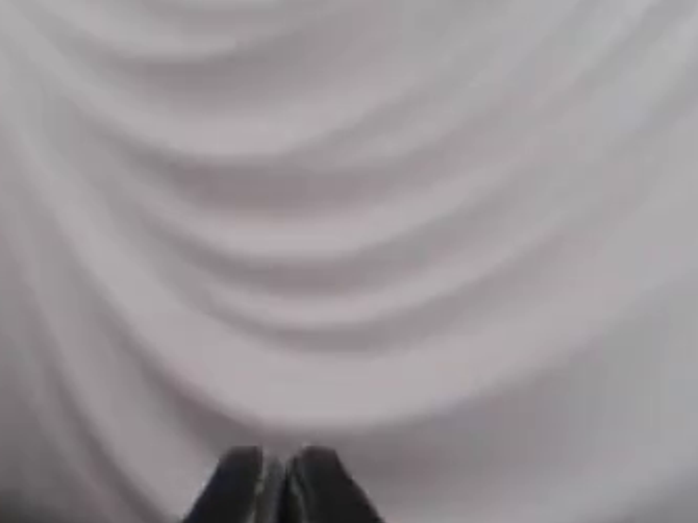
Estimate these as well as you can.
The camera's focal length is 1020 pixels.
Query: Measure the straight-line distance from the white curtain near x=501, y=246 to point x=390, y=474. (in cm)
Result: 37 cm.
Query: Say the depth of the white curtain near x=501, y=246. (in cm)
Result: 130 cm.
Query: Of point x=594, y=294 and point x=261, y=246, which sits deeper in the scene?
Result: Point x=261, y=246.
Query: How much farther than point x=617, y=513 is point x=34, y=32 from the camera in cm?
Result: 60 cm.
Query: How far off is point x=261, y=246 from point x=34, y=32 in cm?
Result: 64 cm.
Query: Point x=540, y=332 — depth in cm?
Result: 127 cm.
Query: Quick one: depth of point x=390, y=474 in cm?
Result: 143 cm.
